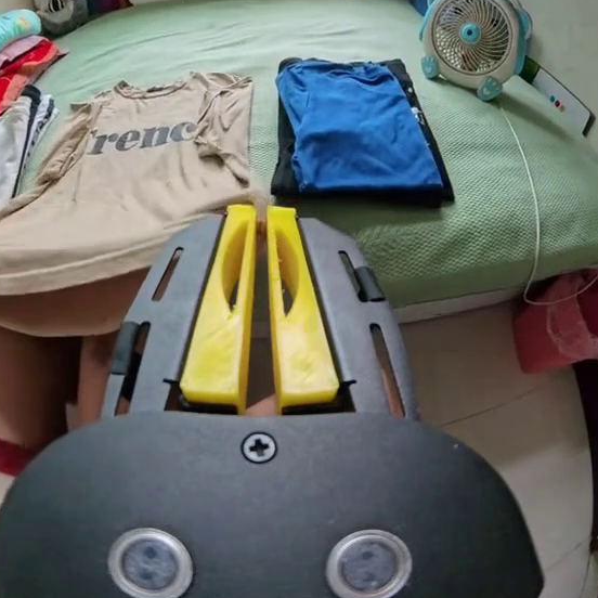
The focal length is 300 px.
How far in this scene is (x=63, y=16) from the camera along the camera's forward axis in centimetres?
76.8

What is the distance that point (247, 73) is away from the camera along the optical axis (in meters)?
0.61

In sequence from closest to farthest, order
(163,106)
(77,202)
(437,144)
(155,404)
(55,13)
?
(155,404), (77,202), (437,144), (163,106), (55,13)

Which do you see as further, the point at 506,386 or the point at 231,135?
the point at 506,386

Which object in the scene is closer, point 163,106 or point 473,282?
point 473,282

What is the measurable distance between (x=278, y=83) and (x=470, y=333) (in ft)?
2.97

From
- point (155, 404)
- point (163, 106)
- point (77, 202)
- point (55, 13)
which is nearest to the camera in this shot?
point (155, 404)

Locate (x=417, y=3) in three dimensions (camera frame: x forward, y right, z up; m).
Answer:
(0.950, 0.642, 1.371)

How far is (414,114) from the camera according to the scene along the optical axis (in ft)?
1.52

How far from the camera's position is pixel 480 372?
2.842 ft

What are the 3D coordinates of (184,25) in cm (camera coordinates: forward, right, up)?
(82.4, -45.6, 107.2)

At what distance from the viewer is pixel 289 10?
89.5 cm

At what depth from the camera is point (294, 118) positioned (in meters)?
0.44

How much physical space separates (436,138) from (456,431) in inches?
30.41

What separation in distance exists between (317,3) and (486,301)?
1455 millimetres

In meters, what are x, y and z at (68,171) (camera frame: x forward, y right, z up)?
(0.467, -0.470, 0.232)

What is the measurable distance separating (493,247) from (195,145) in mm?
573

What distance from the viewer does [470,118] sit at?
549 mm

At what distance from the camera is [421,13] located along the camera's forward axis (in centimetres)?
92.0

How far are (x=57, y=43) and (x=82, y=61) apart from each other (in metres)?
0.52

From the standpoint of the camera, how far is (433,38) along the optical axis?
1.817 feet

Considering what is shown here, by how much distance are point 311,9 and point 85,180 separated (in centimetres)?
121.7
